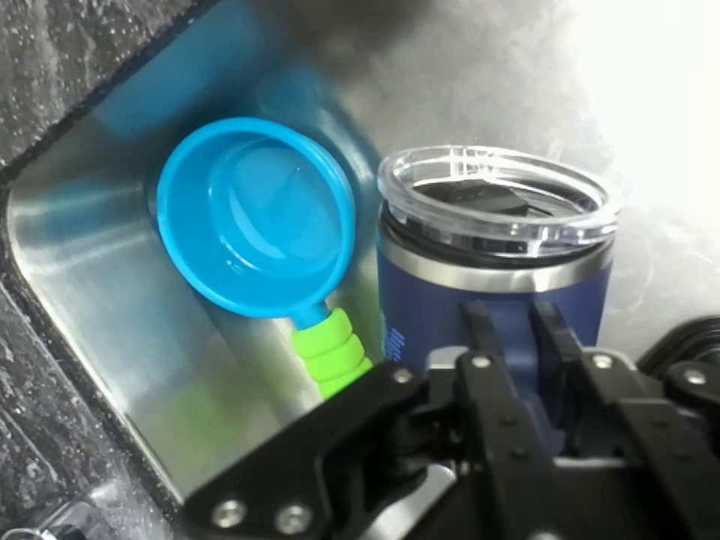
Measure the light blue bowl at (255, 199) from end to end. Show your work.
True span: about 11.9 cm
Edge pixels: (158, 185), (352, 250)
Apparent span = sqrt((352 - 158)^2 + (250 - 185)^2) = 205 px
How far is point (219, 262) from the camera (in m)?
0.347
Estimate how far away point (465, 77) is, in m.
0.314
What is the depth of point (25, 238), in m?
0.259
